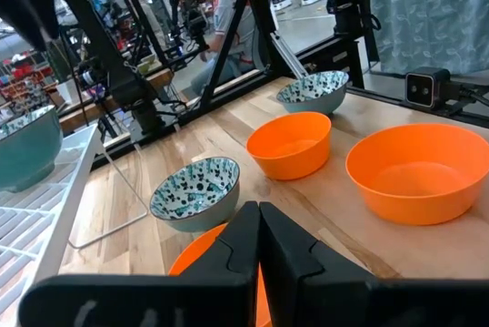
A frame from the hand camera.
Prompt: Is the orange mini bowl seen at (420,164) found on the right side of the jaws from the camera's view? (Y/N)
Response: Y

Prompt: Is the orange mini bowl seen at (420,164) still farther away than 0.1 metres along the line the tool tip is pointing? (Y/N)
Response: Y

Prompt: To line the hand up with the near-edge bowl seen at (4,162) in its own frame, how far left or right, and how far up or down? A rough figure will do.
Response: left by 21 centimetres, down by 3 centimetres

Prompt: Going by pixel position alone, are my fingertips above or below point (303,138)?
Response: below

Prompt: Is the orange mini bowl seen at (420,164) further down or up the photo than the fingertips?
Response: up

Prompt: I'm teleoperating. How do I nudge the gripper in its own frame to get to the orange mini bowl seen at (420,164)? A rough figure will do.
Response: right by 20 centimetres, down by 5 centimetres, forward by 21 centimetres

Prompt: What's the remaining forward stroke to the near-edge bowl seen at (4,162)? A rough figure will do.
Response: 14 centimetres

